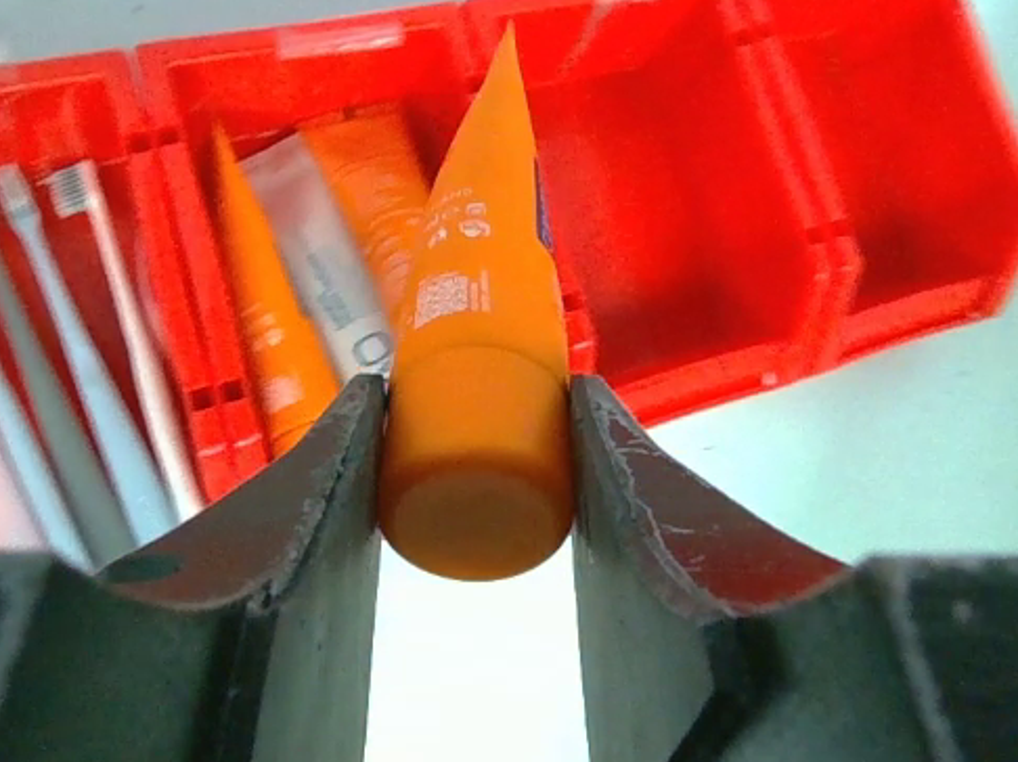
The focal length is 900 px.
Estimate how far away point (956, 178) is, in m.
0.432
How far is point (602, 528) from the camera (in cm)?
9.7
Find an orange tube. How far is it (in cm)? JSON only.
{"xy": [474, 469], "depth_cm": 12.1}
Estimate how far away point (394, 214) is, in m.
0.332
